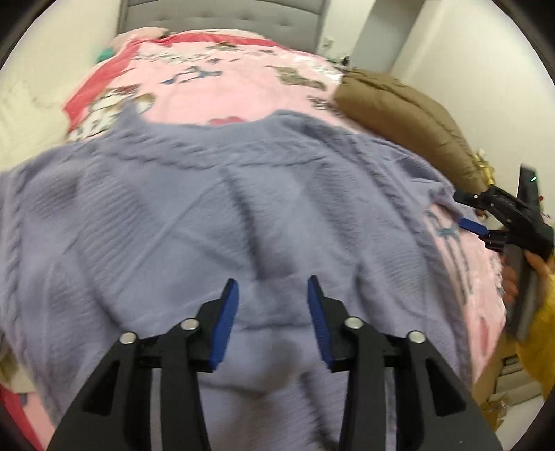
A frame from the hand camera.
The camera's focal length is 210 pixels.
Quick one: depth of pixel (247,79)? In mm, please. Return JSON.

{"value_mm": 477}

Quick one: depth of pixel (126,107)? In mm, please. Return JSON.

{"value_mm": 163}

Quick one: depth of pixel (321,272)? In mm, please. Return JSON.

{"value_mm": 194}

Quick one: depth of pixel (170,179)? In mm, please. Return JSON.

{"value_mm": 190}

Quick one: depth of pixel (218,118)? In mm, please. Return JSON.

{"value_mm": 328}

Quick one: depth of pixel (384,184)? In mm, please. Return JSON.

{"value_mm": 310}

